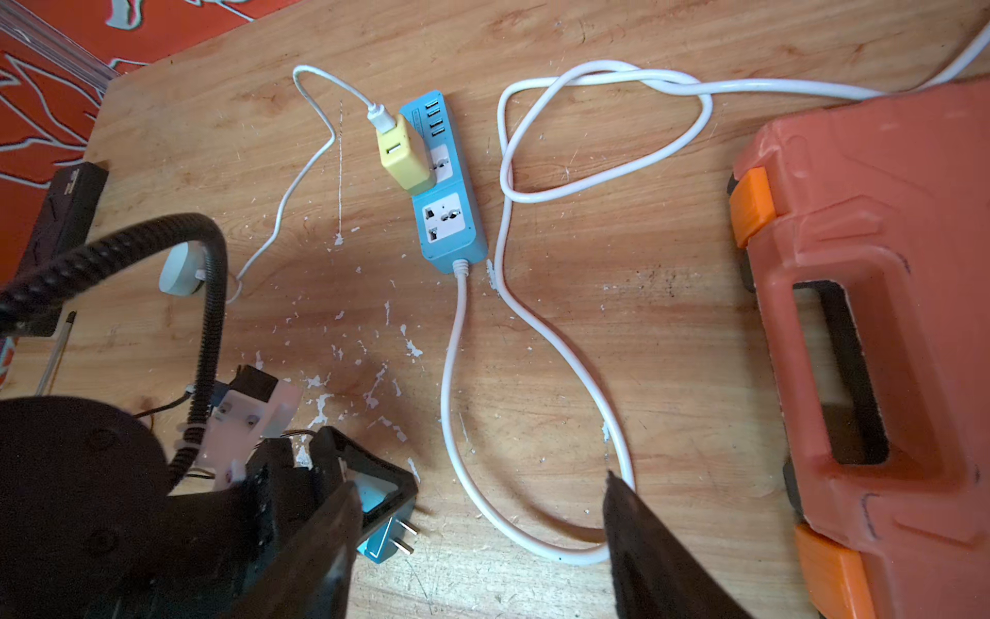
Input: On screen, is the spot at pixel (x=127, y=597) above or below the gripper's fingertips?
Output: In the photo, the spot at pixel (x=127, y=597) is below the gripper's fingertips.
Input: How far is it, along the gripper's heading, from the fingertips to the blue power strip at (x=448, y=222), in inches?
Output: Still 8.7 inches.
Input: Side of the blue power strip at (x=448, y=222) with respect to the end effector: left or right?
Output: Left, that's it.
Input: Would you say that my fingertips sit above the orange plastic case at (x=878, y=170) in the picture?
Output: No.
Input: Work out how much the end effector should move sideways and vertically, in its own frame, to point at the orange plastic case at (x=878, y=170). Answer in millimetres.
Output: Move the gripper 201 millimetres to the right and 64 millimetres up.
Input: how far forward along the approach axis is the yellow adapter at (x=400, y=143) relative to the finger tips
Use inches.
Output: About 8.7 inches along the axis.
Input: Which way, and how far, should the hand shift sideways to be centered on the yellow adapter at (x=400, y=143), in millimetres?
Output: About 66 millimetres to the left, I think.
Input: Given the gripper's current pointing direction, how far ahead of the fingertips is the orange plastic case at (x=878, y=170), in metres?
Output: 0.126 metres or so.
